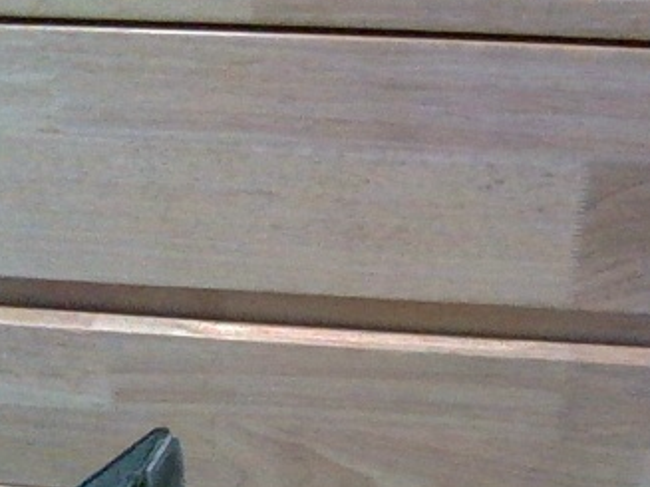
[request] Which is further into the scene, point [489, 132] or point [261, 356]?
[reply] point [261, 356]
[request] Which is further into the scene, point [215, 108] or point [150, 370]?
[reply] point [150, 370]
[request] Report the depth value at point [8, 152].
[reply] ~40.4 cm
[request] what depth is point [495, 295] at
[reply] ~39.0 cm
[request] Tell me the distance between the camera and point [527, 460].
[reply] ~43.6 cm
[request] Please give distance of point [215, 108] from point [489, 132].
[reply] ~12.4 cm
